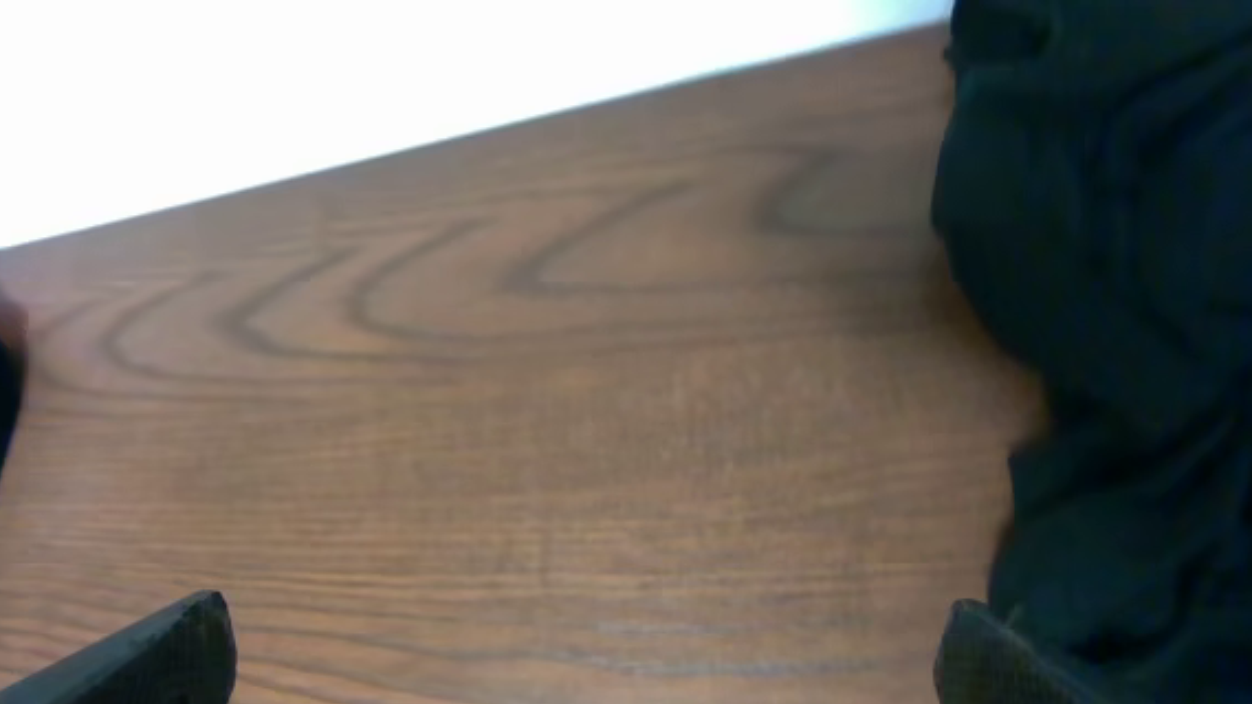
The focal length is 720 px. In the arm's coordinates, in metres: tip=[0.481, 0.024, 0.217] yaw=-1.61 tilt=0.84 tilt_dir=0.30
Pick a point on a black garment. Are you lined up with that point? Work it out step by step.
Black garment: at (1116, 183)
Where the gripper would land if it went straight down: (775, 655)
Offset right in the image ≈ 0.145 m
Offset up in the image ≈ 0.170 m
Image right, in the arm's axes = (cos(yaw), sin(yaw)) = (cos(-1.61), sin(-1.61)) = (-0.039, -0.999)
Image up, in the arm's axes = (-sin(yaw), cos(yaw)) = (0.999, -0.039)
Move = offset right × image right + offset up × image up = 0.145 × (-0.039, -0.999) + 0.170 × (0.999, -0.039) = (0.164, -0.151) m
Goal = tip + move = (0.481, 0.024) + (0.164, -0.151) = (0.645, -0.127) m
Length of the move = √(0.164² + (-0.151)²) = 0.223 m
Lined up (within 0.02 m)? 0.223 ≥ 0.02, so no
